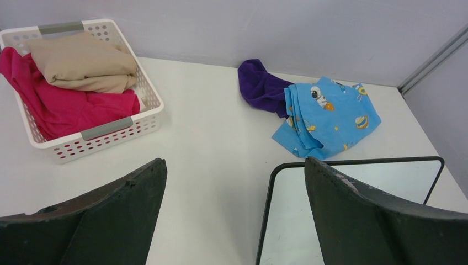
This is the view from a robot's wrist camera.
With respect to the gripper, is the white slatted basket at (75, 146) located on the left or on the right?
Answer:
left
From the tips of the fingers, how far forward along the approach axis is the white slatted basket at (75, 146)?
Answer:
15.7 cm
